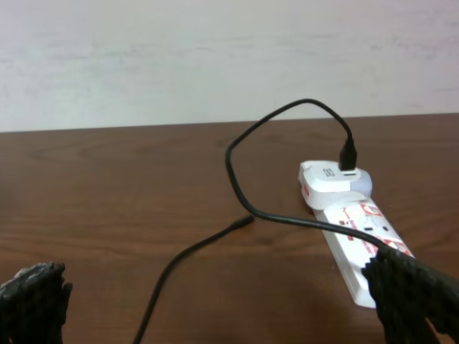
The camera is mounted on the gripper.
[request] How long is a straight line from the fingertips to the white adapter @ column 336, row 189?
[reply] Approx. 271 millimetres
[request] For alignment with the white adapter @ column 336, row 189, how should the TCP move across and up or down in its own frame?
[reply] Right 136 millimetres, then down 83 millimetres
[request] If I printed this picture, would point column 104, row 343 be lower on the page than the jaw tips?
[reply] Yes
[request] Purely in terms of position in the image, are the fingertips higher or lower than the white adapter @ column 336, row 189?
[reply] Lower
